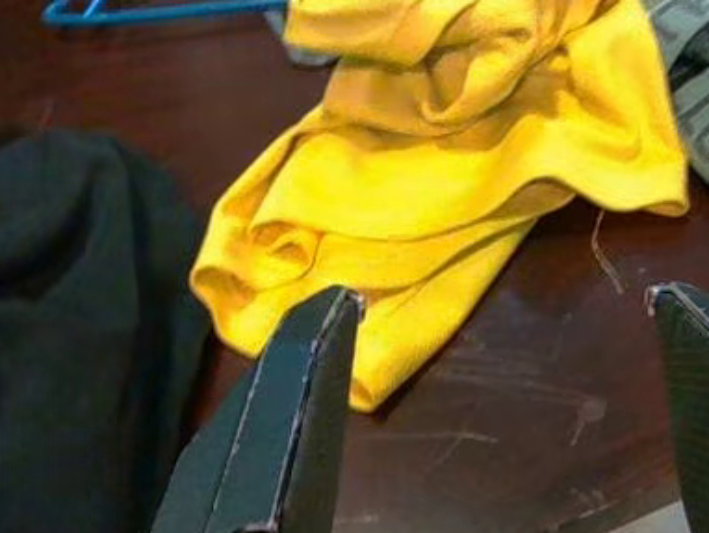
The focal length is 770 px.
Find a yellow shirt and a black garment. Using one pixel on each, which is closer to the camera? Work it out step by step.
Yellow shirt: at (498, 80), depth ≈ 35.4 cm
Black garment: at (32, 329), depth ≈ 24.4 cm
Depths: 24.4 < 35.4
Answer: black garment
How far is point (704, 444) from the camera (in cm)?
8.9
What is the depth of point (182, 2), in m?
0.547
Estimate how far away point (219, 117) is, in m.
0.432
